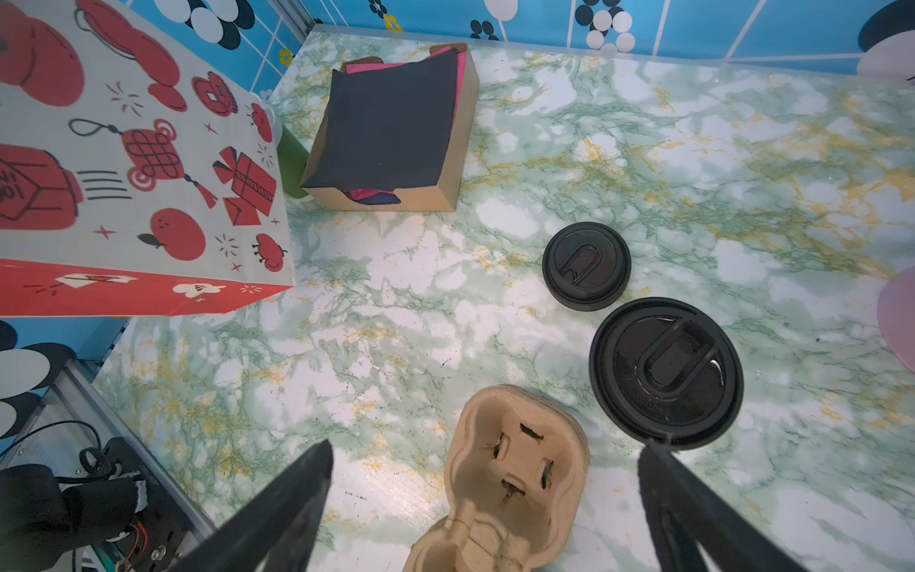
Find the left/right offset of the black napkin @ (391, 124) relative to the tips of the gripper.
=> 11.5 centimetres to the left.
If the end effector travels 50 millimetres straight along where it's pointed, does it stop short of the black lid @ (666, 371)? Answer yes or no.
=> Yes.
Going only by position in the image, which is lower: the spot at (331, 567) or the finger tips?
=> The spot at (331, 567).
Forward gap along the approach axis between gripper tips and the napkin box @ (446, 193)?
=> ~33.0 centimetres.
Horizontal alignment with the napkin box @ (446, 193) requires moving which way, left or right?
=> Left.
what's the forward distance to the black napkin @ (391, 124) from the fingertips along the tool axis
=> ~40.1 centimetres.
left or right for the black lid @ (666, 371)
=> Right.
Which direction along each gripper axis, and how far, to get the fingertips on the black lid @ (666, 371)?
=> 11.4 centimetres to the right, 4.5 centimetres down, 8.9 centimetres forward.
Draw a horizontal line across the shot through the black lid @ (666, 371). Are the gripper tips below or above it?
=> Below.
